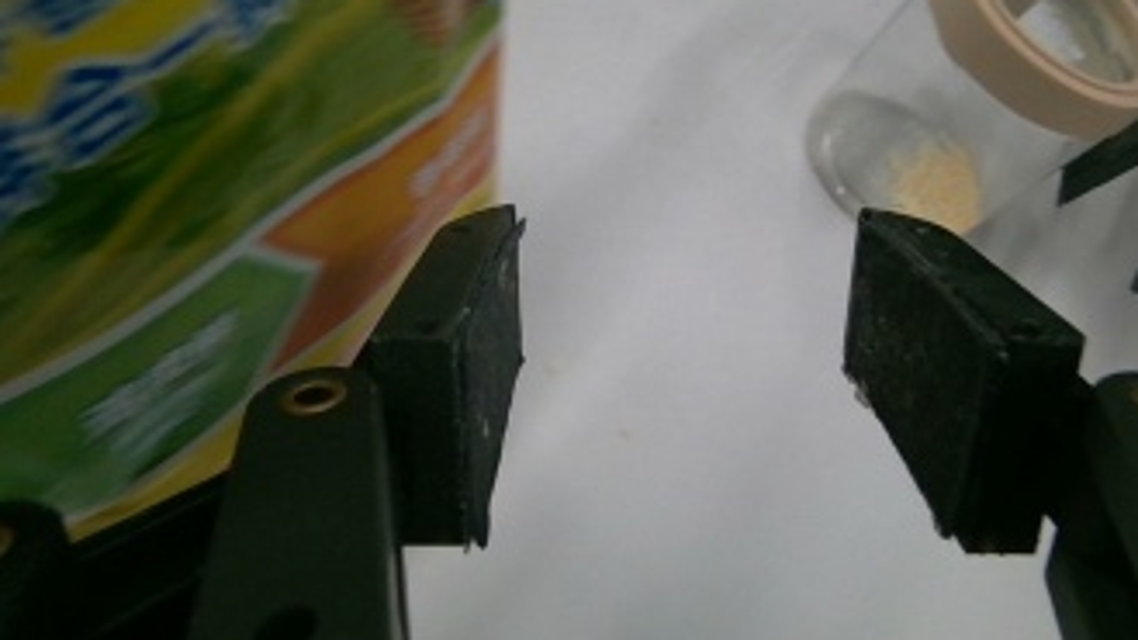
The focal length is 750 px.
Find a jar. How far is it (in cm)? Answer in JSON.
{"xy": [1018, 64], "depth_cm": 21.4}
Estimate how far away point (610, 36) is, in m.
0.29
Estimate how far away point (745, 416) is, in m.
0.24
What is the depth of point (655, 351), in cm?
23.8
